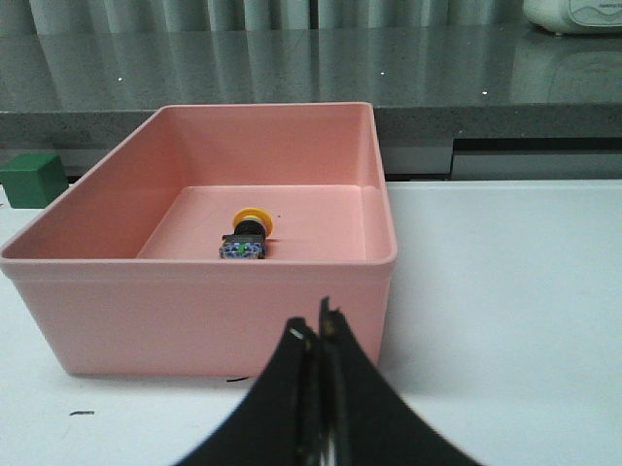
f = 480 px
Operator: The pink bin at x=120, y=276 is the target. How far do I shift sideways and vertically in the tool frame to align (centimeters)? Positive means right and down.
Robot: [-11.3, 5.6]
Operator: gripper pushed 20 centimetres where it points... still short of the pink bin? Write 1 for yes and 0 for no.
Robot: 0
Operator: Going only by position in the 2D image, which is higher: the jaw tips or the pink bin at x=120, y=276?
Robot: the pink bin at x=120, y=276
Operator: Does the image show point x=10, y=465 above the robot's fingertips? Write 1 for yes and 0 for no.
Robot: 0
